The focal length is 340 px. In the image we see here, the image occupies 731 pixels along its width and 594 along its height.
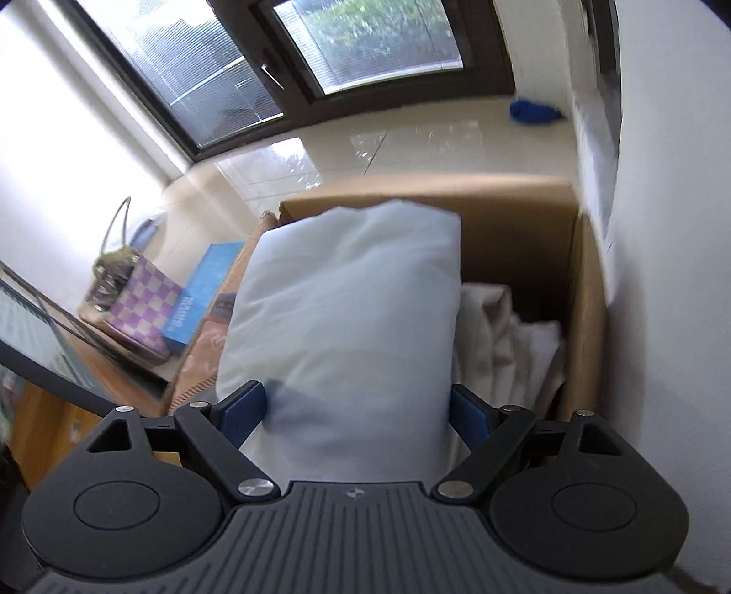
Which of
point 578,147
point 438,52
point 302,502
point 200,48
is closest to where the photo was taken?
point 302,502

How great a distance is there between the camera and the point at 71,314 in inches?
43.35

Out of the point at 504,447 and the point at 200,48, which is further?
the point at 200,48

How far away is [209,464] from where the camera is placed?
65 millimetres

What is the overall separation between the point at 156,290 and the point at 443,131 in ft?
2.305

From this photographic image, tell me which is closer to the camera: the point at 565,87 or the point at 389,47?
the point at 565,87

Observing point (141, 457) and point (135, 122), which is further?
point (135, 122)

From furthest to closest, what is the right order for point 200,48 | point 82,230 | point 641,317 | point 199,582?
point 82,230 > point 200,48 > point 641,317 > point 199,582

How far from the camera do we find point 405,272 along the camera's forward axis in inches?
5.95

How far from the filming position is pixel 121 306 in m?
0.545

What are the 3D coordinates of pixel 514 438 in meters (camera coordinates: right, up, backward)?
(0.040, -0.031, -0.075)

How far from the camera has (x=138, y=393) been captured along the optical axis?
17.41 inches

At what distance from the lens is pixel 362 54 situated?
2.488ft

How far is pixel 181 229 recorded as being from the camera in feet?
3.392

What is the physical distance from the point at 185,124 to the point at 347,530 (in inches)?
64.61

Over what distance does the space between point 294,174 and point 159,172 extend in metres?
0.941

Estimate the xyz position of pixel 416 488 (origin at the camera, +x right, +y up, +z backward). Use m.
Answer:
(0.013, -0.035, -0.061)

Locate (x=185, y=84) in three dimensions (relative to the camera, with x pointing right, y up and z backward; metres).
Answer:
(-0.660, 0.904, -1.020)

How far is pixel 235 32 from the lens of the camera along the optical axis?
2.500 feet

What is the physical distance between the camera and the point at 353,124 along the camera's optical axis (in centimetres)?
89.1

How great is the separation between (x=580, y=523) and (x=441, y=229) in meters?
0.144

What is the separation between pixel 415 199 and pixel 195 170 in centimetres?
141.9

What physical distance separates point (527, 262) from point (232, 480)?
268 millimetres
